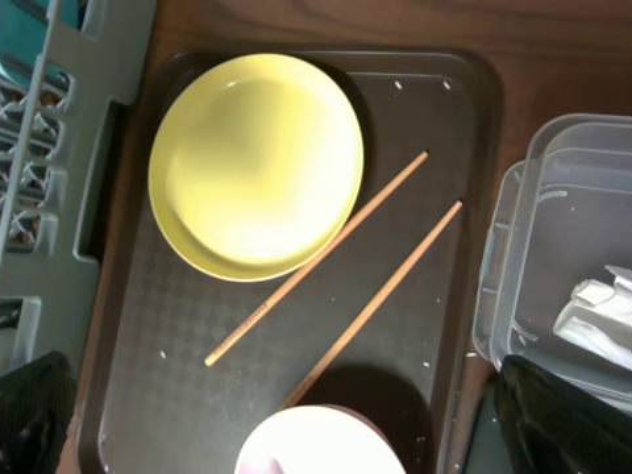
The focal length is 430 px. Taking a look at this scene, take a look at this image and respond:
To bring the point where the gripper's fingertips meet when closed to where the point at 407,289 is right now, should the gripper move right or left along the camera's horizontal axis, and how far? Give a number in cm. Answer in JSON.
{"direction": "right", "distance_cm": 7.4}

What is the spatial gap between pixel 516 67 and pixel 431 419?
25.7cm

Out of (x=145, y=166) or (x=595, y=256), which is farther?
(x=145, y=166)

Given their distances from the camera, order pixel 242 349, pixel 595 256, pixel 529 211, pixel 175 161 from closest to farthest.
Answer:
pixel 529 211
pixel 595 256
pixel 242 349
pixel 175 161

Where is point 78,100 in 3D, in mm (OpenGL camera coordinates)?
(-198, 114, -339)

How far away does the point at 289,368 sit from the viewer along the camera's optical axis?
1.097ft

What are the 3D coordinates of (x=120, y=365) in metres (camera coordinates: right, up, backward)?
(-0.177, -0.116, -0.373)

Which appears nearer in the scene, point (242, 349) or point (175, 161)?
point (242, 349)

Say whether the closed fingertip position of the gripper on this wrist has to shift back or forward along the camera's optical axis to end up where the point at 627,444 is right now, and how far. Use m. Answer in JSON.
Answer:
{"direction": "back", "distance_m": 0.030}

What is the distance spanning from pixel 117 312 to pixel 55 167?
13.8 cm

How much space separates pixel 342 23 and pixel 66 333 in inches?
14.14

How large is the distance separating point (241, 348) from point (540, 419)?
0.287 meters

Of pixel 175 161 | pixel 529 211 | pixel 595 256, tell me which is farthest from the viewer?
pixel 175 161

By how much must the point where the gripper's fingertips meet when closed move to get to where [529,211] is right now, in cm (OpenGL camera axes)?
(11.7, 4.8, -13.1)

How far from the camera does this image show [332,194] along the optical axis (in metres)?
0.338

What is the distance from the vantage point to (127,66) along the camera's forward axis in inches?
15.06

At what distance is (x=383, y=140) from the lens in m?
0.334

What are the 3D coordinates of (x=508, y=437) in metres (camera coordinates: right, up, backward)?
(0.041, -0.043, -0.095)

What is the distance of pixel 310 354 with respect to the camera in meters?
0.331

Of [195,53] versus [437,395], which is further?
[195,53]

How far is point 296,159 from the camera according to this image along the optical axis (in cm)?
34.9

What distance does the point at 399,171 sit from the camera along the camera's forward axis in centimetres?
32.9

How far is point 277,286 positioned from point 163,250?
0.112m

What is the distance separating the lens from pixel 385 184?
0.331 m

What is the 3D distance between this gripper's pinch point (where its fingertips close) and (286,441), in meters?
0.242

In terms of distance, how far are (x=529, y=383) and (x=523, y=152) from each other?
261 millimetres

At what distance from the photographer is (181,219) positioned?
368mm
